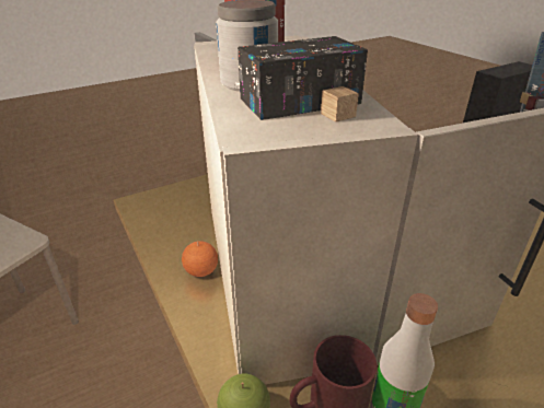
Question: Seen from the camera, which is farther off, the bottle near column 404, row 372 or the mug near column 344, row 370? Answer in a sentence.
Answer: The mug lies farther out.

Question: How far is the box near column 298, row 74 from me, looking through this camera? Answer in m. Tell me briefly.
Answer: Looks like 0.464 meters.

Question: Can you tell how far the jar near column 242, row 32 is from the camera? Answer in m. Tell me briefly.
Answer: Depth: 0.511 meters.

Question: What depth does the camera see point column 323, row 365 at? Answer in m. Answer in a sentence.
Answer: I'd estimate 0.600 meters.

Question: Give me the depth of point column 234, row 204. Answer in m. Tell me briefly.
Answer: Close to 0.439 meters.

